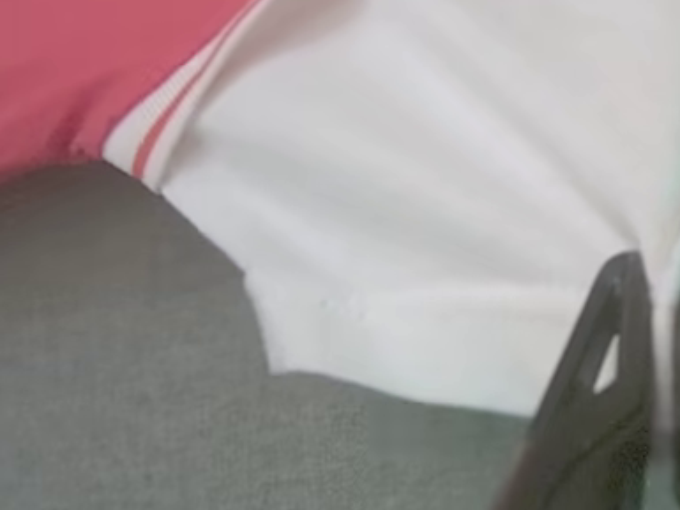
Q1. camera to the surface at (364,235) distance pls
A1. Approximately 0.17 m.

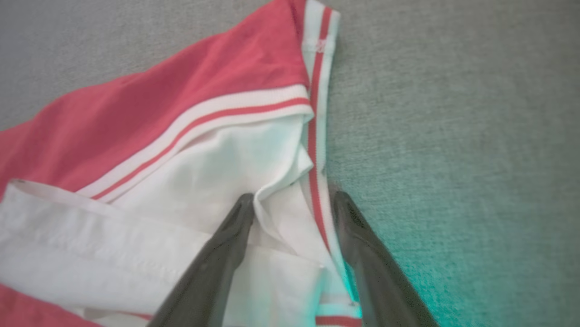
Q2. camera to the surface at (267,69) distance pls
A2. Approximately 0.10 m.

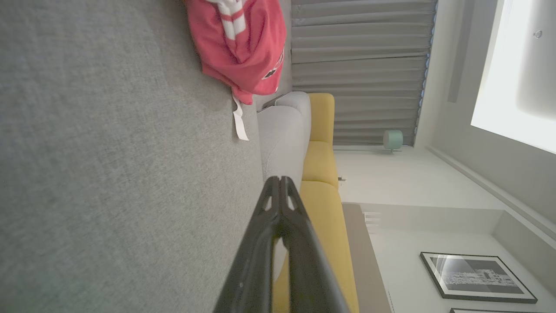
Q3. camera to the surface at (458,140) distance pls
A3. Approximately 2.81 m.

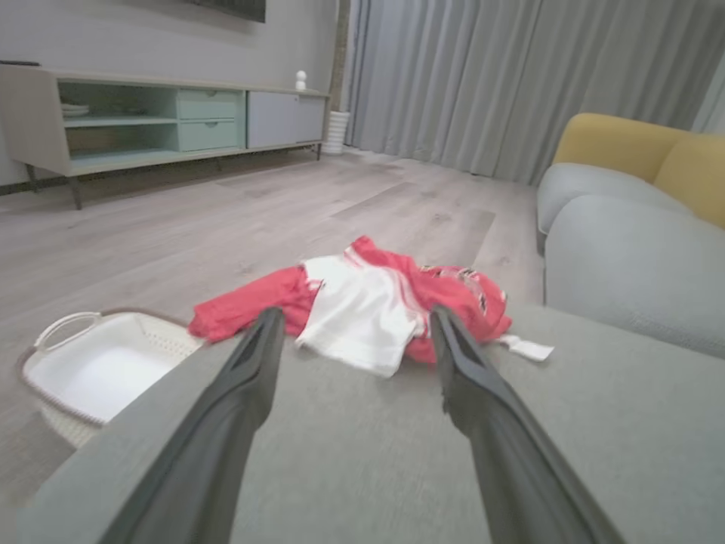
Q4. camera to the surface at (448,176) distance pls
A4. Approximately 3.28 m.

